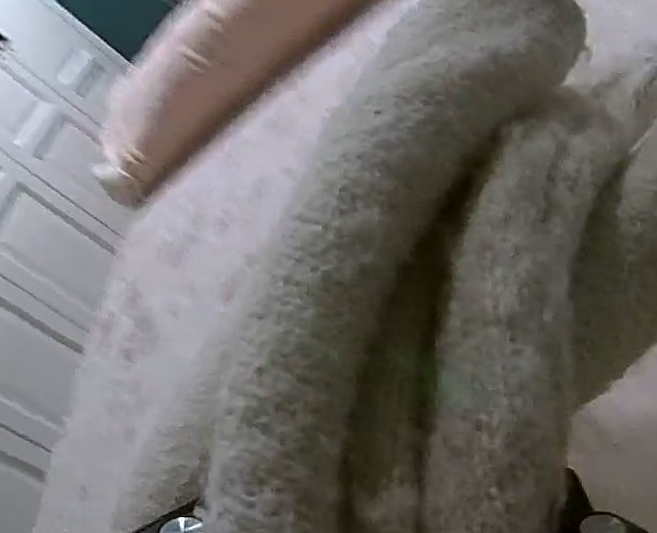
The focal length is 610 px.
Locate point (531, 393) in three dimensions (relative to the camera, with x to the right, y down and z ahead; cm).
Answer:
(2.8, 1.8, 8.1)

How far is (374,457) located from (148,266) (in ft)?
3.03

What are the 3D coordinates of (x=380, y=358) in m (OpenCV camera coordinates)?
(0.008, 0.014, 0.089)

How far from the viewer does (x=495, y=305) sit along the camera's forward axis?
0.09 meters

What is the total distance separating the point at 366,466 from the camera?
8.3cm

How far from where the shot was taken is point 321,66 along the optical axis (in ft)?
2.96

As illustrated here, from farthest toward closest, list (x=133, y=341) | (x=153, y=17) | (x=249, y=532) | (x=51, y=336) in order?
1. (x=153, y=17)
2. (x=51, y=336)
3. (x=133, y=341)
4. (x=249, y=532)

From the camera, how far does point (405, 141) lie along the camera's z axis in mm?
91

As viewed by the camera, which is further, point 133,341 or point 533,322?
point 133,341

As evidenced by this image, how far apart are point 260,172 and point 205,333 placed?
0.26m

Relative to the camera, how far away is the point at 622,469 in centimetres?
25.3

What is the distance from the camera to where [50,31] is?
6.614 ft

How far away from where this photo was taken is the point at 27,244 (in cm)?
162.5

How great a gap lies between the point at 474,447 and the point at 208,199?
2.852ft

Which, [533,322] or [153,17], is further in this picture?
[153,17]

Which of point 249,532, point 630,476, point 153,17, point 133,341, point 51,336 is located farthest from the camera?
point 153,17

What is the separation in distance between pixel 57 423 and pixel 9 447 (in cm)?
16.5

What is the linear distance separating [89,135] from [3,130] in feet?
1.15

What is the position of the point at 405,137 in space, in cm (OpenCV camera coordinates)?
(1.2, -2.0, 9.1)

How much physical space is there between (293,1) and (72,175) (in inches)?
48.95

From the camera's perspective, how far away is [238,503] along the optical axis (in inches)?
2.95

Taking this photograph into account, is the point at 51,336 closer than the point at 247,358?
No

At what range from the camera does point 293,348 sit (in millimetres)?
82
